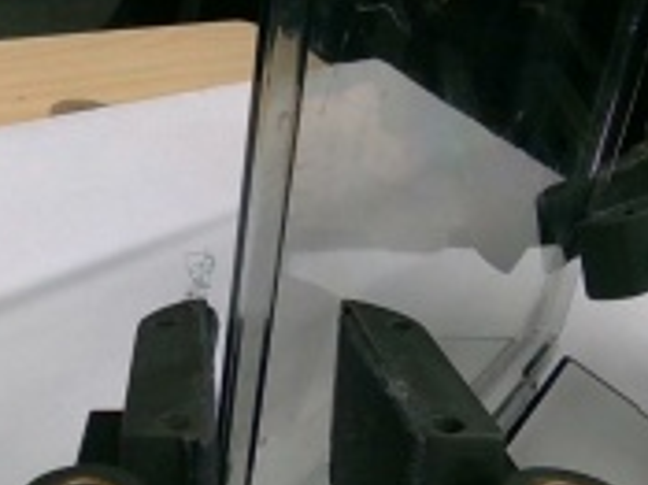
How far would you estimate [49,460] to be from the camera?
7.60 inches

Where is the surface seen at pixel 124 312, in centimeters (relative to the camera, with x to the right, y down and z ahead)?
(-6.4, 2.3, 25.2)

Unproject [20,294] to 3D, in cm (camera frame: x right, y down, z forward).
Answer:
(-9.3, 1.6, 23.7)

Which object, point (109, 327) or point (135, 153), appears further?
point (135, 153)

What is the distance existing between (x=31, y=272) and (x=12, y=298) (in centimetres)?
1.5

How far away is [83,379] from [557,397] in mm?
143

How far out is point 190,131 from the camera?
372mm

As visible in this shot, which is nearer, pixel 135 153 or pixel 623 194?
pixel 623 194

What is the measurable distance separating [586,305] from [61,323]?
10.34 inches

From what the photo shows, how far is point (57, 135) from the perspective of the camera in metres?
0.320

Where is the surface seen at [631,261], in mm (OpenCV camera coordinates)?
(80, 6, 226)

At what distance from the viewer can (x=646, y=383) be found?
366 millimetres

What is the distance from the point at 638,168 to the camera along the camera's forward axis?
0.252 metres

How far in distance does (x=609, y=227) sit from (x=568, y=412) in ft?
0.207

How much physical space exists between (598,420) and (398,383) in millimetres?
188

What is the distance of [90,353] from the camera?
230 mm

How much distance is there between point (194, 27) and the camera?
0.551 m

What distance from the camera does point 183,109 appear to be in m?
0.387

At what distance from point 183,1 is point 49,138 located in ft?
3.819

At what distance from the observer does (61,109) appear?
38.6 centimetres
